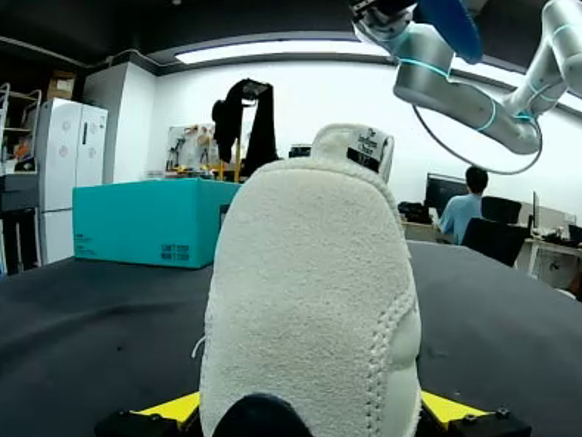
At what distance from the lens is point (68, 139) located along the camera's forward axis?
2443mm

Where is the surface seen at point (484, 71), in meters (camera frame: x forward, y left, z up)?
(2.620, -1.983, 1.709)

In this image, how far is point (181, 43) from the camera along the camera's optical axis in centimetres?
306.2

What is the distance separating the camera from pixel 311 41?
9.289 feet

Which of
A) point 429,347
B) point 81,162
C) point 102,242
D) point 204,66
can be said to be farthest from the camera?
point 204,66

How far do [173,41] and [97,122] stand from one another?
4.102 feet

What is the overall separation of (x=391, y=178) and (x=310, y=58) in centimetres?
166.0

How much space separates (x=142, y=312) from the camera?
27.7cm

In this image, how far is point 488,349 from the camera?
21.4cm

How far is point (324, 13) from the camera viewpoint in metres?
2.77

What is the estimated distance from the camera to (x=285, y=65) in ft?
10.87

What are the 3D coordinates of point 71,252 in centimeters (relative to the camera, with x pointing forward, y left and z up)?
(256.8, 222.3, -22.2)

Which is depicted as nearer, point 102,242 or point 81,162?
point 102,242

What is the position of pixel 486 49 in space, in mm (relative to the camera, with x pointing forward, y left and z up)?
(2459, -1959, 1923)

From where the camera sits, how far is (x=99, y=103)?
3.12 m

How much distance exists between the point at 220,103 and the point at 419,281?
262.4 centimetres

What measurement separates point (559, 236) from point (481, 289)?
305.4 cm

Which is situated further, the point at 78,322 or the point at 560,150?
the point at 560,150

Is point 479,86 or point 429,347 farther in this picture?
point 479,86

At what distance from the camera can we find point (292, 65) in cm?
329.8

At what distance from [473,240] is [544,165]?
2.20 meters

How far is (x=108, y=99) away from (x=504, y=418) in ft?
13.42

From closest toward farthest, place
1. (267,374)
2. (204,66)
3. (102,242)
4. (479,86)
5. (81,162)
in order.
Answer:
(267,374) < (102,242) < (81,162) < (479,86) < (204,66)
